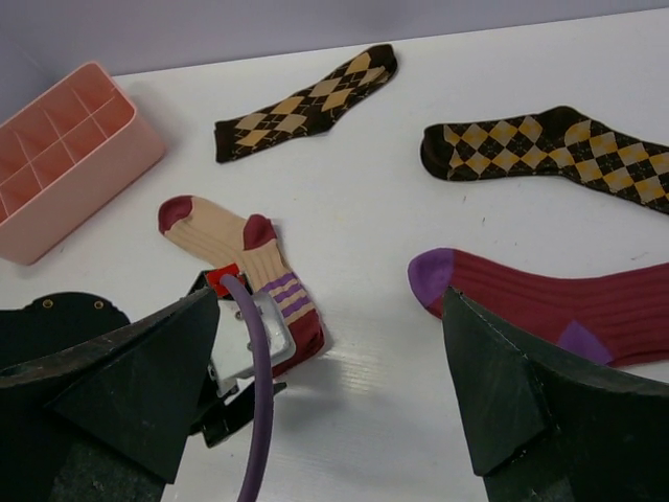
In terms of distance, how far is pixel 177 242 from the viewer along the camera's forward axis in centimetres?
56.1

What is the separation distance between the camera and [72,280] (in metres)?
0.59

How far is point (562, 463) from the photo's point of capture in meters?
0.07

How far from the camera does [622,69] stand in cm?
50.0

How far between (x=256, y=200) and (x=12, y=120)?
47.6 centimetres

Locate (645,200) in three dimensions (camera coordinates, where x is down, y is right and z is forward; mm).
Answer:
(-50, 308, 413)

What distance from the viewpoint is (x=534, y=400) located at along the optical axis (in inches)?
2.97

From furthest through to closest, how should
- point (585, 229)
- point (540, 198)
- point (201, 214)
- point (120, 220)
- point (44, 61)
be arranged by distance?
point (44, 61) → point (120, 220) → point (201, 214) → point (540, 198) → point (585, 229)

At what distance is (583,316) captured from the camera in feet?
1.24

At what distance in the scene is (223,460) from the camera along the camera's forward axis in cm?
41.5

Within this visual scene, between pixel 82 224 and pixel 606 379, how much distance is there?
729 millimetres

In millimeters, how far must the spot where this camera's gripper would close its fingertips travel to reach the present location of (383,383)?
287

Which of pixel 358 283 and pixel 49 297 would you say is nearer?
pixel 49 297

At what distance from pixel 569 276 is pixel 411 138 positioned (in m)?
0.26

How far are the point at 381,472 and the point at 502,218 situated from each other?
0.29m

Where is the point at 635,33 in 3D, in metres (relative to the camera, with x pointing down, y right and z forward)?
(-0.275, 0.374, 0.519)

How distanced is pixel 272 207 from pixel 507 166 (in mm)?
297

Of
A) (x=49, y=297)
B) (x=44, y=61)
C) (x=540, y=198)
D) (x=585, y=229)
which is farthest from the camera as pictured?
(x=44, y=61)

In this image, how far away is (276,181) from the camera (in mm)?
569

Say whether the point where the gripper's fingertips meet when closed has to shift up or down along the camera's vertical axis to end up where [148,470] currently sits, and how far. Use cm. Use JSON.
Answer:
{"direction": "down", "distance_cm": 3.5}

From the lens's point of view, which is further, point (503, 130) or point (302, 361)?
point (503, 130)

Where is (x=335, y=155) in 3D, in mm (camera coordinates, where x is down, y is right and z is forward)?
(-128, -11, 562)

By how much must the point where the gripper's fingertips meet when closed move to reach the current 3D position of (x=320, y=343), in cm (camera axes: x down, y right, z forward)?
(8.1, -1.8, 28.3)

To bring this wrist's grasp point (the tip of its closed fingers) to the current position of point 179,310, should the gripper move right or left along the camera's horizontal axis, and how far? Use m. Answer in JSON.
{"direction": "left", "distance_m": 0.042}

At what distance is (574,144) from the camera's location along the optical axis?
45.9 cm

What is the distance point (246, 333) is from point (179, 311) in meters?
0.12
